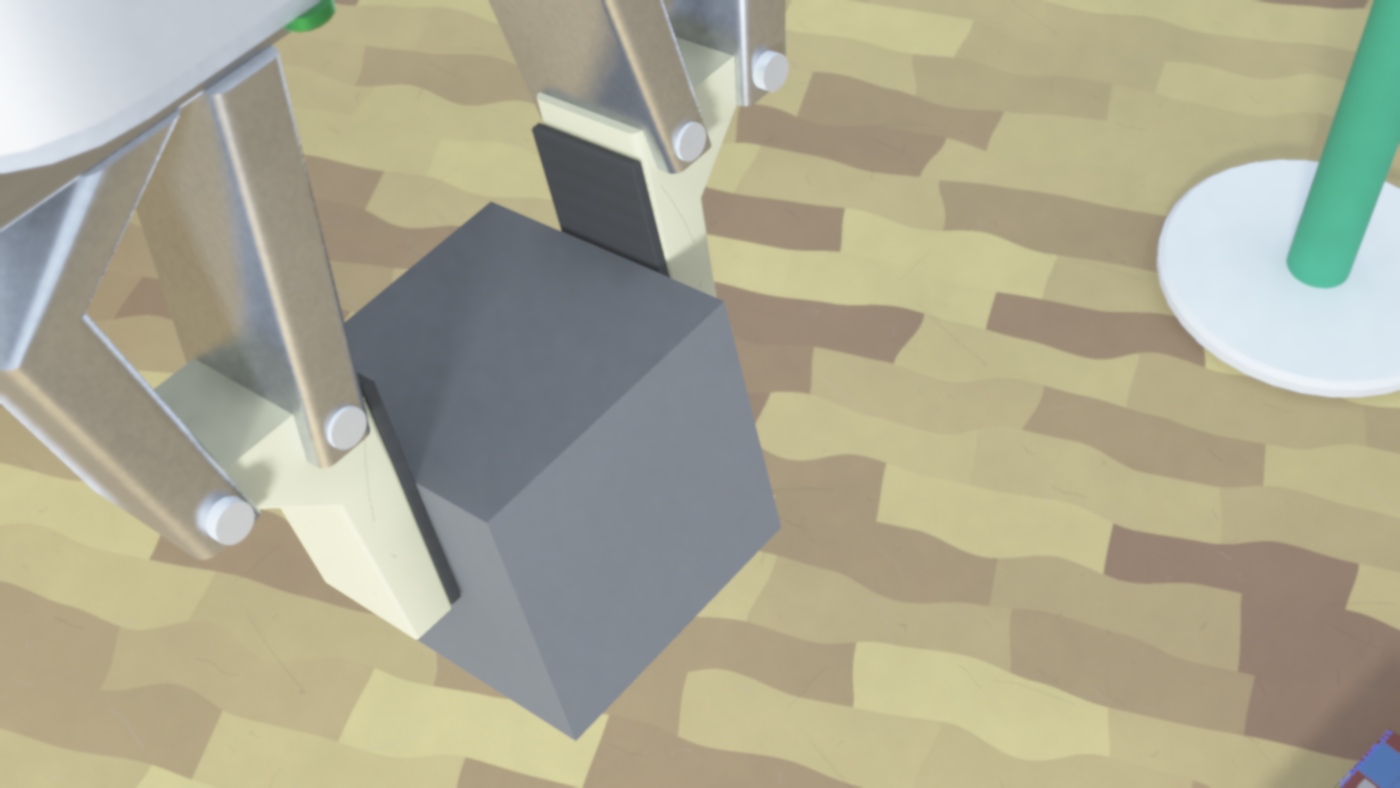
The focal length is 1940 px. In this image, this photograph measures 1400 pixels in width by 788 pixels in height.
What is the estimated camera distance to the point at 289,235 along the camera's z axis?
0.591 feet

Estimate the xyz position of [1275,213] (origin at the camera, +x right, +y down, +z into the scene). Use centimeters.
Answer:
(21.5, -6.7, 72.4)

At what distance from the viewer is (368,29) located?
80.3 centimetres

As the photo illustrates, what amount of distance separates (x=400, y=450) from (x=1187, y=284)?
53.9 centimetres

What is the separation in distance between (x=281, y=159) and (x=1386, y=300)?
23.34 inches

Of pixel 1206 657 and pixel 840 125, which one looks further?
pixel 840 125

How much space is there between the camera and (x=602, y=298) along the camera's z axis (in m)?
0.226

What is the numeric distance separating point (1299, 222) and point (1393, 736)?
204 mm

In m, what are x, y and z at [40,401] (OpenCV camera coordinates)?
(-0.057, 0.001, 0.168)

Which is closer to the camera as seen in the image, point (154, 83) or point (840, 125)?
point (154, 83)

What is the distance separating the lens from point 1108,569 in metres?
0.633

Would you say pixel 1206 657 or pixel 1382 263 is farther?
pixel 1382 263

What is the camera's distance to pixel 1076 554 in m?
0.636

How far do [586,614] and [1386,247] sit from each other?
0.563 m

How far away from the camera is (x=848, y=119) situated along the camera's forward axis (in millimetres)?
768

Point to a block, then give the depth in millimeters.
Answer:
[566, 454], 209 millimeters

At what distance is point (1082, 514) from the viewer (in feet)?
2.121

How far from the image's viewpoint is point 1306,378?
26.52 inches
